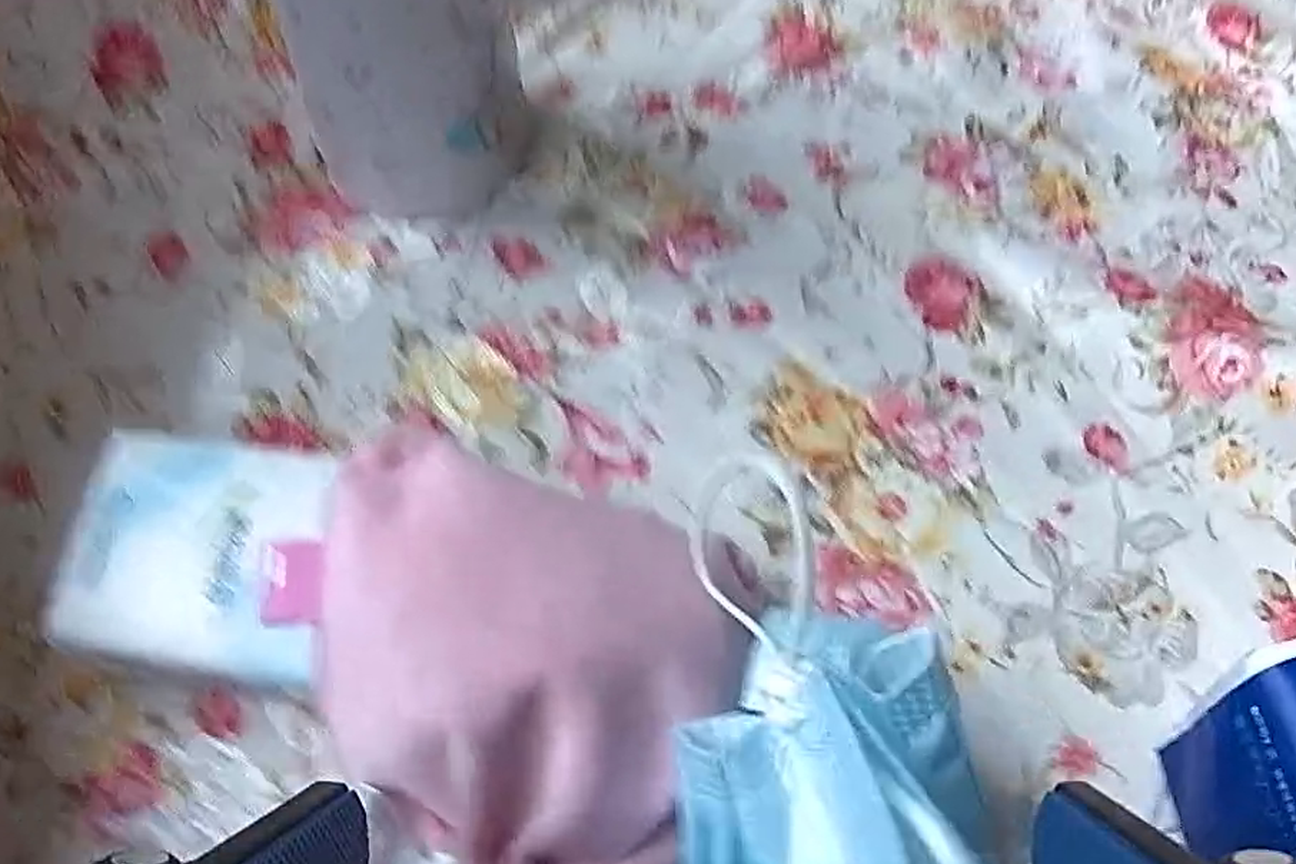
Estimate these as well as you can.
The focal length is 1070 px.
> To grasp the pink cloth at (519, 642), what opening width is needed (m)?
Roughly 0.063 meters.
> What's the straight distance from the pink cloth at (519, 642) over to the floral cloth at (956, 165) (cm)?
The distance is about 21.0 centimeters.
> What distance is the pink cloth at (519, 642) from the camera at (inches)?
It's roughly 6.6 inches from the lens.
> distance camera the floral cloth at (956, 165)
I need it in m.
Depth: 0.298 meters.
